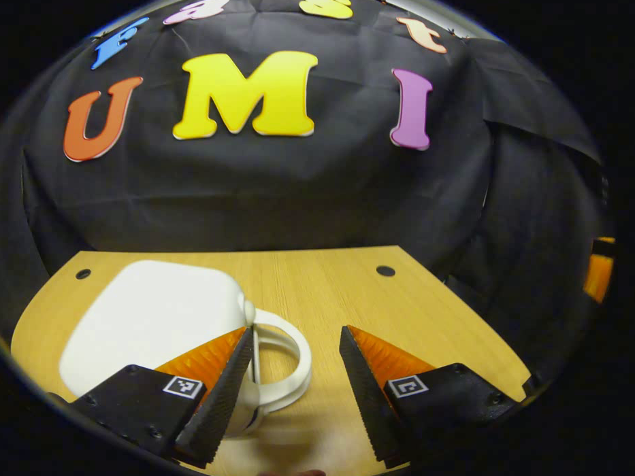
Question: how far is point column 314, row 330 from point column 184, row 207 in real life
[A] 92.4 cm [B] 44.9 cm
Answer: B

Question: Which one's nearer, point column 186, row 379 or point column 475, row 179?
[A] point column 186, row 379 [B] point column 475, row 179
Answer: A

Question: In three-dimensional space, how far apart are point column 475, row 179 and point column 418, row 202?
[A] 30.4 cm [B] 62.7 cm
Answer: A

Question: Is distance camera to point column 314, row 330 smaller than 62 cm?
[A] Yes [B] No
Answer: A

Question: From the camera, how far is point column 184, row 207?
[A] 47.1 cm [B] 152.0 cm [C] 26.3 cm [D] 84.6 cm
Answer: A

